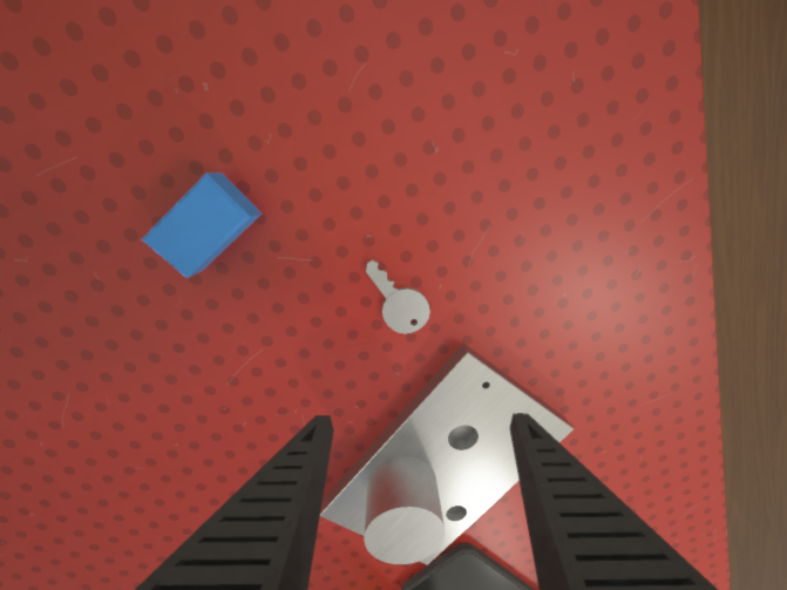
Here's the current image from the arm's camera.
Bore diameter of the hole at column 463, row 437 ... 1.9 cm
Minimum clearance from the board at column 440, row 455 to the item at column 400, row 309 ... 2.6 cm
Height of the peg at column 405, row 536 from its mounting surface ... 3.5 cm
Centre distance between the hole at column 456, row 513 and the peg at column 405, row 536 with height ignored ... 4.6 cm
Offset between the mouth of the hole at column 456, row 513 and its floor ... 0.6 cm
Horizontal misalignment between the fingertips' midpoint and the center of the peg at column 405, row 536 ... 10.0 cm
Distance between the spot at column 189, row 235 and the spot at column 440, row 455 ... 17.4 cm
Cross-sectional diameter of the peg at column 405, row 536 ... 4.3 cm
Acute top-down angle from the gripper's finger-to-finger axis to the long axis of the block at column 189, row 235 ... 39 degrees
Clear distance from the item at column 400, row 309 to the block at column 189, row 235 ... 5.4 cm
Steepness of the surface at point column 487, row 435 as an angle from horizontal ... 0 degrees
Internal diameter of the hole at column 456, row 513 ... 1.4 cm
